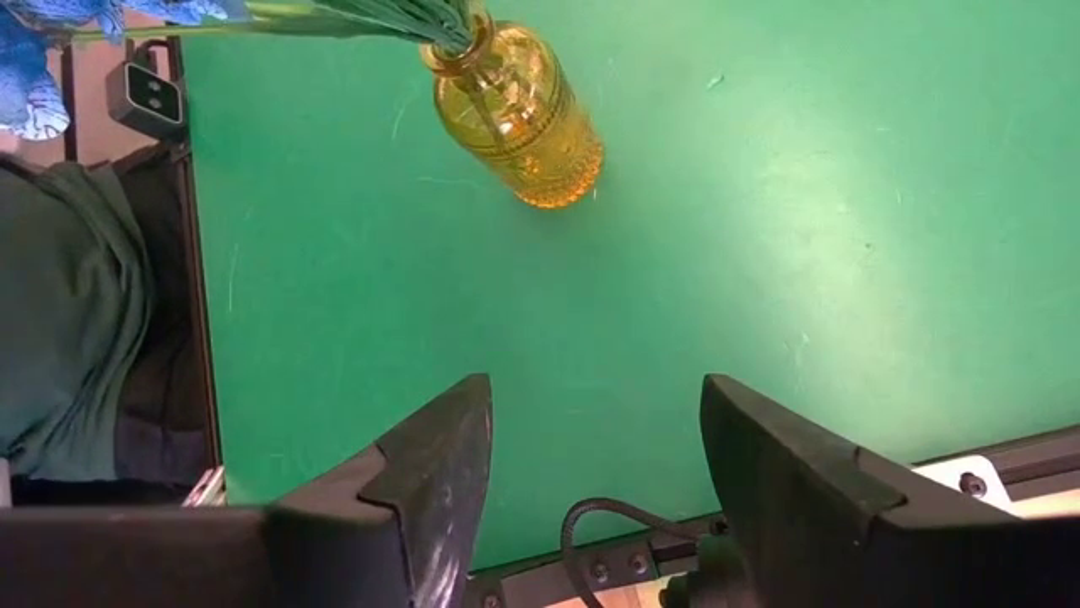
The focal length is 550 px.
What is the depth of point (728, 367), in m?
0.296
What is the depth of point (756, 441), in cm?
8.2
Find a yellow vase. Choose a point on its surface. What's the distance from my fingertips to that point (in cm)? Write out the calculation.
Where the fingertips would meet: at (599, 398), depth ~ 10.9 cm
Yellow vase: at (512, 112), depth ~ 22.5 cm
Ahead = object depth - fingertip depth = 22.5 - 10.9 = 11.6 cm
Right of the fingertips ~ -2.5 cm
Down from the fingertips ~ -9.8 cm
Total distance = sqrt(ahead**2 + right**2 + down**2) = sqrt(11.6**2 + (-2.5)**2 + (-9.8)**2) = 15.4 cm
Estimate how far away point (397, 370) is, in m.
0.376
